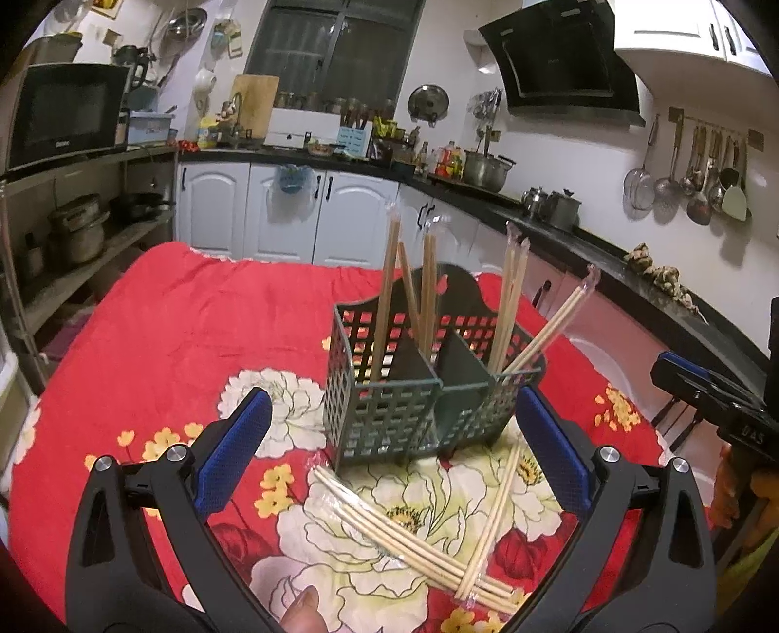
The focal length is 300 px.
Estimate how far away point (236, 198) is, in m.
1.35
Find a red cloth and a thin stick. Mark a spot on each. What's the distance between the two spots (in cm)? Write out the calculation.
Red cloth: pixel (188, 319), depth: about 32.4 cm
Thin stick: pixel (407, 269), depth: about 21.4 cm
Gap across the image: about 27.5 cm
Depth gap = 32.4 - 21.4 = 11.0 cm
Straight-line distance = sqrt(gap across the image^2 + depth gap^2) = sqrt(27.5^2 + 11.0^2) = 29.6 cm
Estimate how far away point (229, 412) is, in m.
0.23
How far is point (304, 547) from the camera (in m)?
0.15
